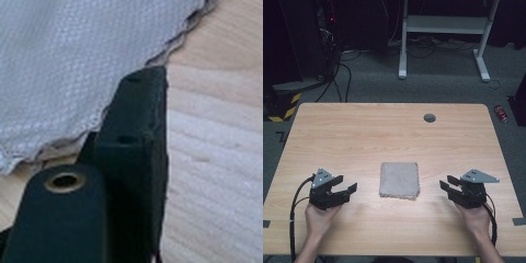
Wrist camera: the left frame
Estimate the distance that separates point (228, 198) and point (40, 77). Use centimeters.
10.0 cm
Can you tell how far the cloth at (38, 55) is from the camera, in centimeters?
22.2 cm
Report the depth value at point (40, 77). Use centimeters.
21.4 cm
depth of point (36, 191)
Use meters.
0.072 m
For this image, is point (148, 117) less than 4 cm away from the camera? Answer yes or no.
No
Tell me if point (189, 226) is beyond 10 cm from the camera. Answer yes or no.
Yes
